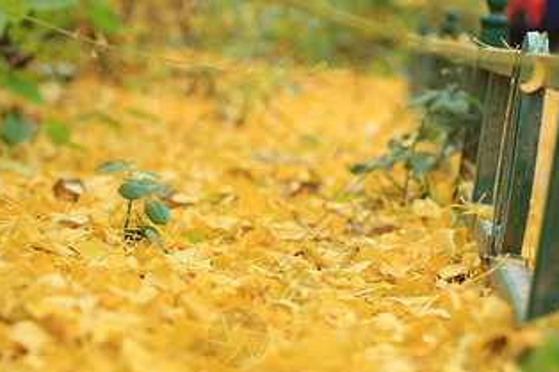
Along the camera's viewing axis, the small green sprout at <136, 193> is 186 centimetres out.
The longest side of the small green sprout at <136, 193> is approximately 14 centimetres.
